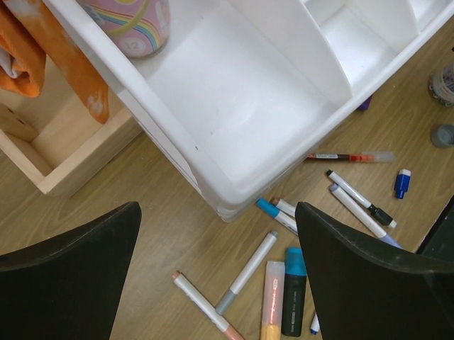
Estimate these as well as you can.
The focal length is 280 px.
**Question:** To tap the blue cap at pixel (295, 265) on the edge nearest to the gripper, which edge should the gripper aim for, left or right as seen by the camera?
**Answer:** left

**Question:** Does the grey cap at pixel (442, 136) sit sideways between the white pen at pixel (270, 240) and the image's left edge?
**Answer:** no

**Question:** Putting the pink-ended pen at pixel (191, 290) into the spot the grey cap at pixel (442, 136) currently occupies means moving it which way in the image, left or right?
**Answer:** right

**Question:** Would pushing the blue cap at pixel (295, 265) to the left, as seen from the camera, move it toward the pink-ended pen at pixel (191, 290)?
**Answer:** yes

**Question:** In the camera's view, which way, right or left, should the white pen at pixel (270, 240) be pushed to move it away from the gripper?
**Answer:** right

